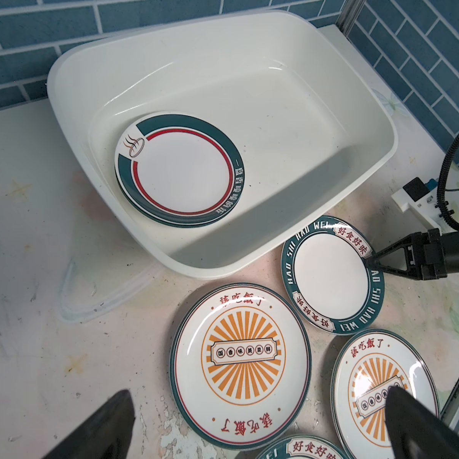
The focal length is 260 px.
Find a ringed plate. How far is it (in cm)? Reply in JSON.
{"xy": [179, 167], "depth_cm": 37.1}
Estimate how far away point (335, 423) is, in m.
0.333
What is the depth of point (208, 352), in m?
0.323
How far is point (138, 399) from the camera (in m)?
0.289
